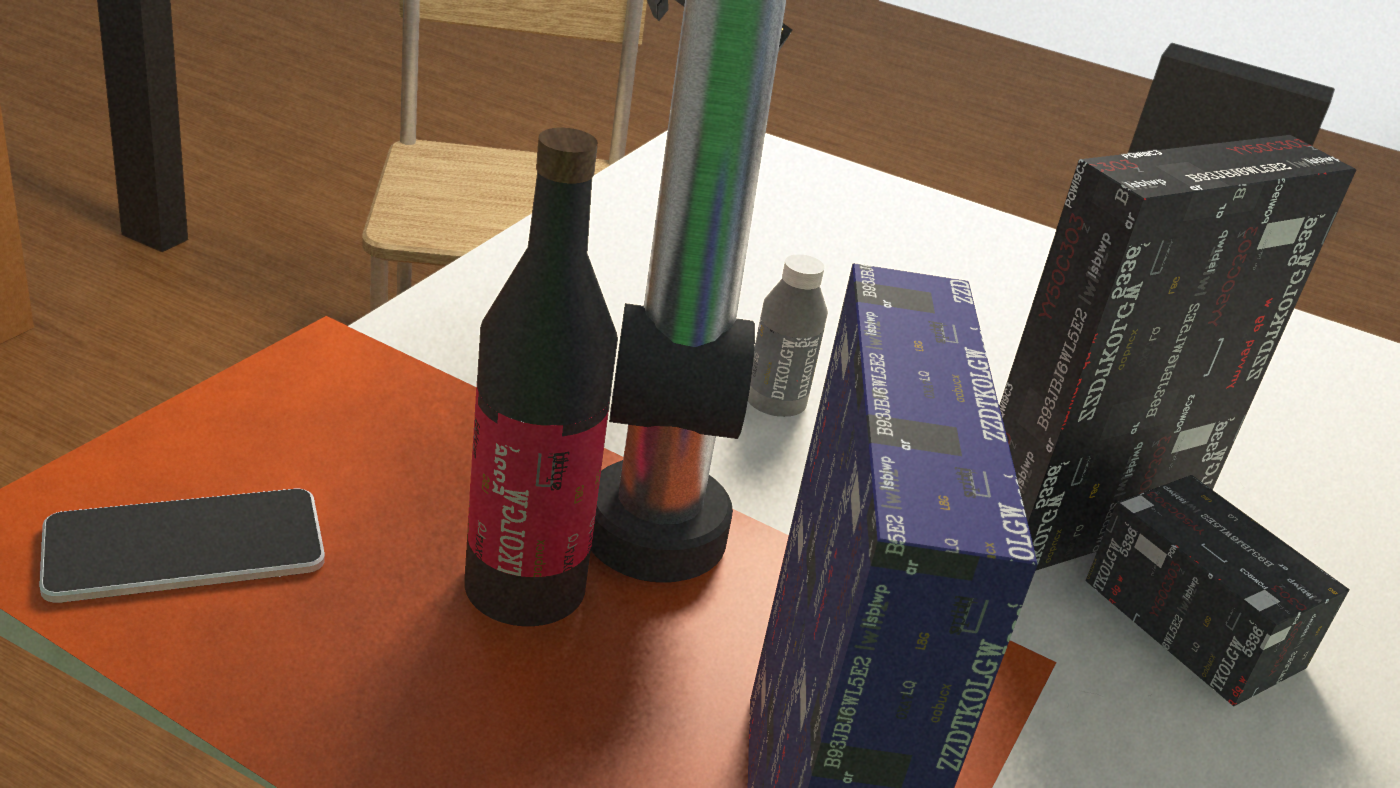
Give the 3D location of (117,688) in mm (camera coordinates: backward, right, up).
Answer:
(-748, -325, -164)

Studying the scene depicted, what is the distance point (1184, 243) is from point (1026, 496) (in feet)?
0.63

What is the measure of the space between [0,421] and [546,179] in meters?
2.02

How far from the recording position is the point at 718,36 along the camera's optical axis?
2.442ft

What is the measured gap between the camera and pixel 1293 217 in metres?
0.84

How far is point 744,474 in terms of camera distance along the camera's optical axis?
973 mm

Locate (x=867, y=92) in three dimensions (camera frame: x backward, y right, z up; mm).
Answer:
(-4336, 542, 975)

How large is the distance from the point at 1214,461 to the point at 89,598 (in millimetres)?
754

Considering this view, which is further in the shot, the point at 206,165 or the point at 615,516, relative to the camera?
the point at 206,165

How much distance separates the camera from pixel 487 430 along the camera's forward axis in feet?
2.45

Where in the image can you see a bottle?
[542, 406]

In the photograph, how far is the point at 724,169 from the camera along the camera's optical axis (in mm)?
765

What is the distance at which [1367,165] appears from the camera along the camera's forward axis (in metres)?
4.45

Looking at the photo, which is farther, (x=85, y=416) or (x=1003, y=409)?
(x=85, y=416)

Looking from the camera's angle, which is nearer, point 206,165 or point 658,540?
point 658,540

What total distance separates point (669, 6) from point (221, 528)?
4.21 m

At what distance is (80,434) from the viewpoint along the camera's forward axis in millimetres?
2339

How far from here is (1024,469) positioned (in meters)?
0.88

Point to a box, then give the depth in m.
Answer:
(1214,587), 0.837 m
